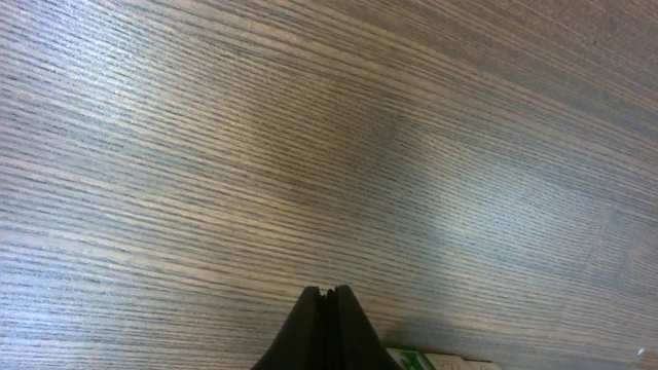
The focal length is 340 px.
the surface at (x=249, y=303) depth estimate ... 15.1 cm
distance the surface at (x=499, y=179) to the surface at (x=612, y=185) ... 8.7 cm
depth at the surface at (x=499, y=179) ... 17.5 cm
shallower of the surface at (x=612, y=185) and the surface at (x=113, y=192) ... the surface at (x=113, y=192)
